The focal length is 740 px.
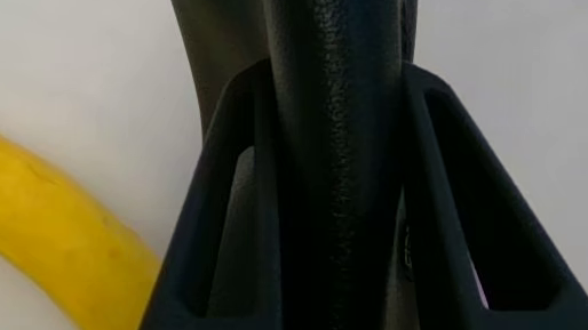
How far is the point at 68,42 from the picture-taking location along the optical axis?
0.925ft

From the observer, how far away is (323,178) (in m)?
0.098

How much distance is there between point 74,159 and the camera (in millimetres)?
281

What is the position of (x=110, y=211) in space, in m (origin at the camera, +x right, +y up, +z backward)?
(-0.071, -0.018, -0.284)

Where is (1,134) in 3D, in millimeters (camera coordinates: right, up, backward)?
(-110, 12, -275)

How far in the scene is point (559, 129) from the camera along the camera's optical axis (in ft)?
1.096

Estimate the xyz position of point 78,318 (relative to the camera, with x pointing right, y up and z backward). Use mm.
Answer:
(-72, -51, -248)

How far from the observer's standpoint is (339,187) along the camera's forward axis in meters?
0.098

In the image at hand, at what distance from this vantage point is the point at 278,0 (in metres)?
0.094

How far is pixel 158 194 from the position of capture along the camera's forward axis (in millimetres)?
289

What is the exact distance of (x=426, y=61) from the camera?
0.318m

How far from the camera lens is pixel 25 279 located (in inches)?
10.84
